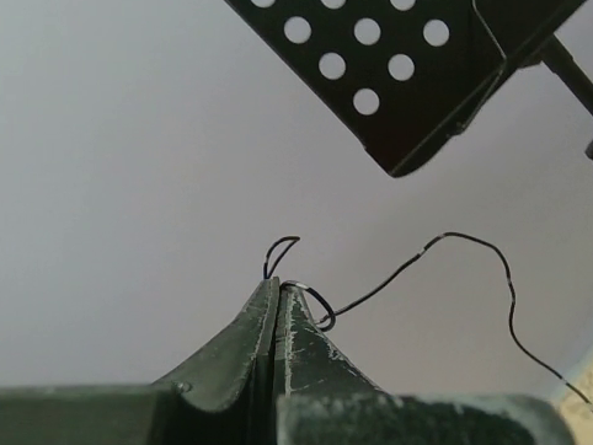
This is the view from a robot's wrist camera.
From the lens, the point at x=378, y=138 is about 41.9 centimetres away.
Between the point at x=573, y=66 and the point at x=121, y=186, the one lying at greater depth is the point at x=121, y=186.
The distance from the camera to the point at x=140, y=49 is 61.4 centimetres.
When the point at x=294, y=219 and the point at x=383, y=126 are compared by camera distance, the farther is the point at x=294, y=219.
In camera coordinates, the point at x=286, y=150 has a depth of 64.7 centimetres.
